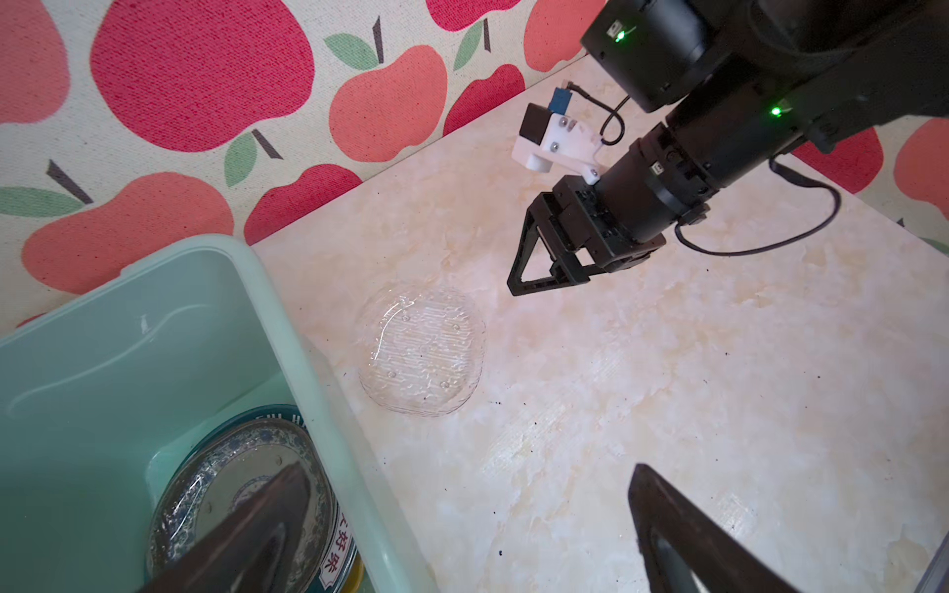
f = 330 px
> you're the gripper. is the pale mint-green plastic bin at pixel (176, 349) less than 0.5 metres from your fingertips? Write 1 for yes and 0 for no.
1
